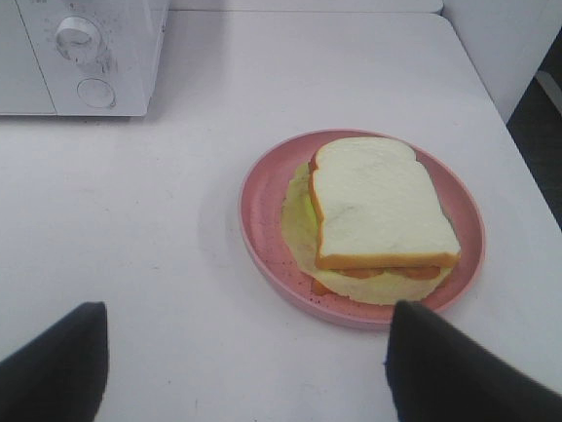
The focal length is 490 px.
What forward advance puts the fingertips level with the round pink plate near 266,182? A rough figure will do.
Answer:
around 34 cm
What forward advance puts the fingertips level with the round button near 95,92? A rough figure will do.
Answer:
around 40 cm
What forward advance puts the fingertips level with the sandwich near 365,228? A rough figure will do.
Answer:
around 24 cm
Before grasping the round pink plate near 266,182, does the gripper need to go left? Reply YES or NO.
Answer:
NO
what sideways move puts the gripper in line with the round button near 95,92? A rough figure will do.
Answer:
left: 14 cm
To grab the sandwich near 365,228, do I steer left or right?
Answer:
right
